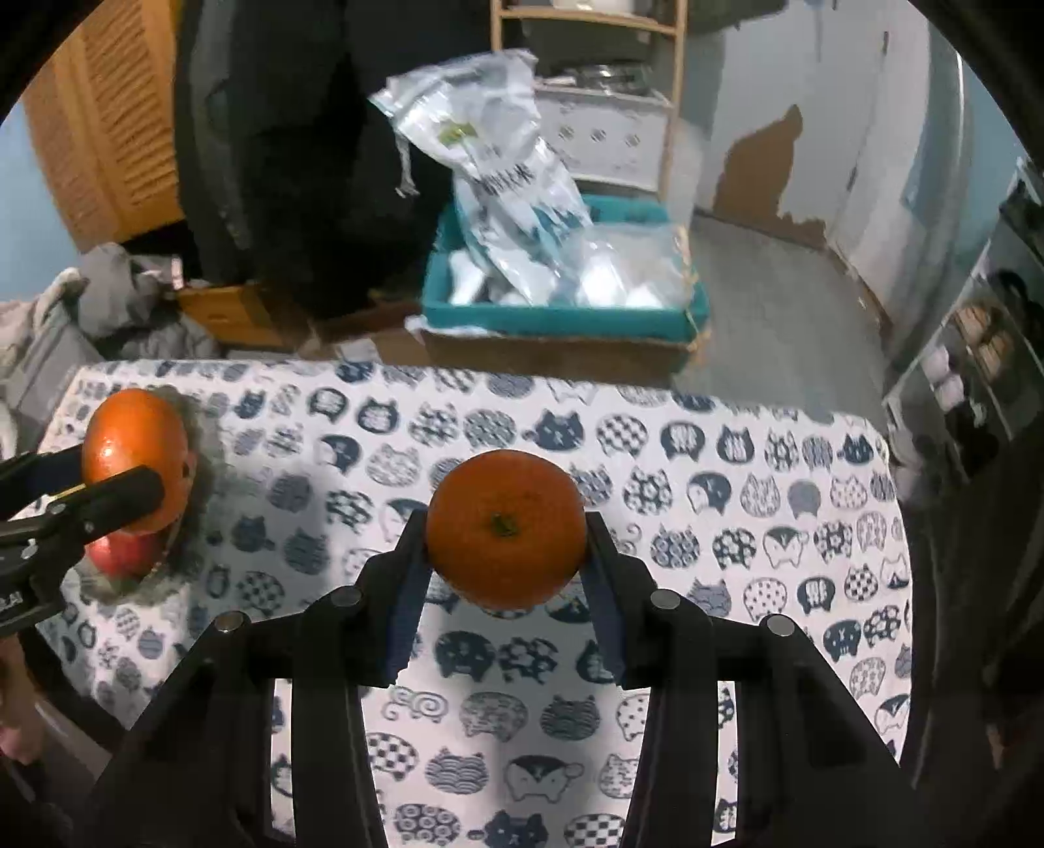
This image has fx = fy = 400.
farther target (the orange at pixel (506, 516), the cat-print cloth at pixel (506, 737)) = cat-print cloth
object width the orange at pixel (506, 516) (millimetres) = 40
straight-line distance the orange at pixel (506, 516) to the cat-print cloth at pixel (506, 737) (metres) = 0.220
